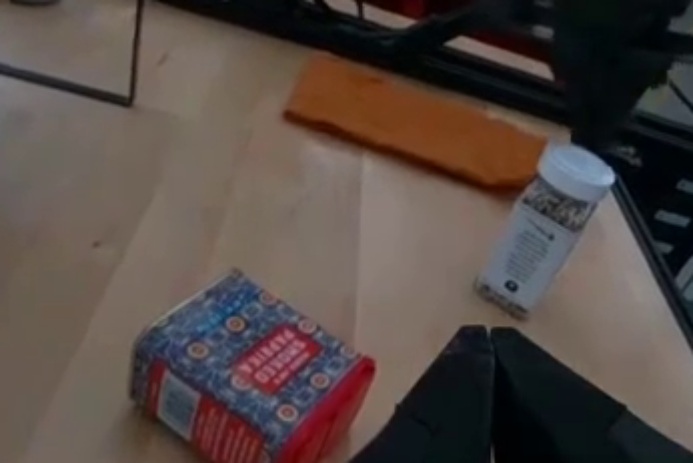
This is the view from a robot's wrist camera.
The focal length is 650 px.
Determine the physical width of the white-lidded spice jar at column 567, row 191. 4.0 centimetres
Give me a length estimate for the white-lidded spice jar at column 567, row 191. 10.9 centimetres
